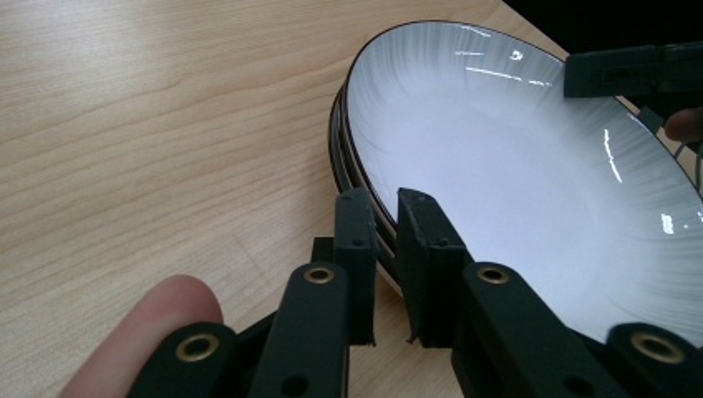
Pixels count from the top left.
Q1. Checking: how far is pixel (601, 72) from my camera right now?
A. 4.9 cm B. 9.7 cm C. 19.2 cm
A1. C

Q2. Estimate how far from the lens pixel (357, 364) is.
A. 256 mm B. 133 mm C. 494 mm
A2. B

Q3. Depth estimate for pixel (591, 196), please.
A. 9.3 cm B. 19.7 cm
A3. B

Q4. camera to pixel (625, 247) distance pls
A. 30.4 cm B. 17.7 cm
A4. B

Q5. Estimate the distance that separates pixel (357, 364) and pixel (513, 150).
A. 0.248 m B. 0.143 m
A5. B

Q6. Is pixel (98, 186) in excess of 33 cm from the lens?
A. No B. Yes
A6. A

